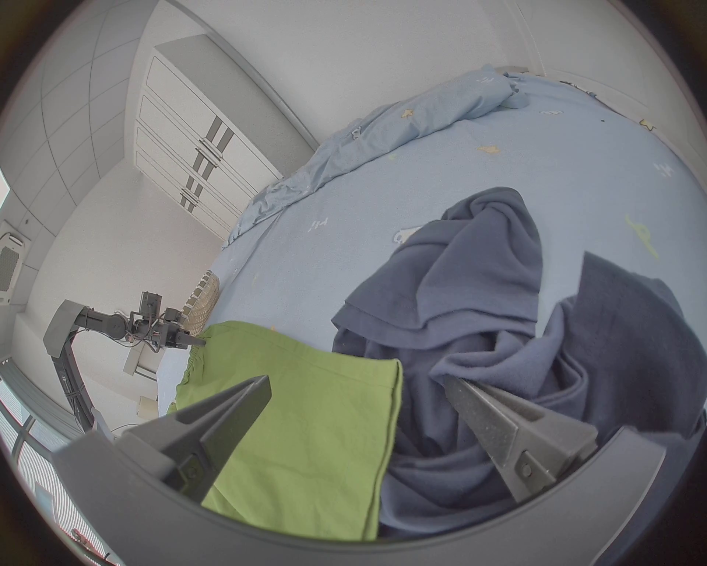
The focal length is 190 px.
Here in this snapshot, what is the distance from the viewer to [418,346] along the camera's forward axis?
11.0cm

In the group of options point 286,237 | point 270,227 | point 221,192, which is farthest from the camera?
point 221,192

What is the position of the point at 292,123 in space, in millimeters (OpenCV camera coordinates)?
(-488, -1305, 1240)

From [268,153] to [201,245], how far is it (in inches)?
65.66

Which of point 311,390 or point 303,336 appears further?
point 303,336

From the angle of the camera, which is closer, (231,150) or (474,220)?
(474,220)

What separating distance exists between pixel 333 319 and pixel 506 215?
0.156 meters

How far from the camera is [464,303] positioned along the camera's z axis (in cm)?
10.1

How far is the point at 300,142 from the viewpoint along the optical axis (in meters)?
1.318

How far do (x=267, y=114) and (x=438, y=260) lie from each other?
170.1 cm

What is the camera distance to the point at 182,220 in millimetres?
1763

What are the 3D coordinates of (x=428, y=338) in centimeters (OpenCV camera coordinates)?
(4.6, 3.3, 10.8)

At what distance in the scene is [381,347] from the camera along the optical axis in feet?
0.424

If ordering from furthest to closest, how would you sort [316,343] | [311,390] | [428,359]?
[316,343], [311,390], [428,359]

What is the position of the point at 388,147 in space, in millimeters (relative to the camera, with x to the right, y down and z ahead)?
(90, -340, 414)

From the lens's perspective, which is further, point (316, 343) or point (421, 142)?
point (421, 142)

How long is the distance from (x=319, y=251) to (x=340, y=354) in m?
0.208

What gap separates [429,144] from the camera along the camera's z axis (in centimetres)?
33.0

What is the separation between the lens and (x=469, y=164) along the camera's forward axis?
225 mm

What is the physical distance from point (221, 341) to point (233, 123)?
4.419ft

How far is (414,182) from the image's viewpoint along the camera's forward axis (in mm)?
274

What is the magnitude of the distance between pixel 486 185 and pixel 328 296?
0.793 ft

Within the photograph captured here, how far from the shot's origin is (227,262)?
2.549 ft
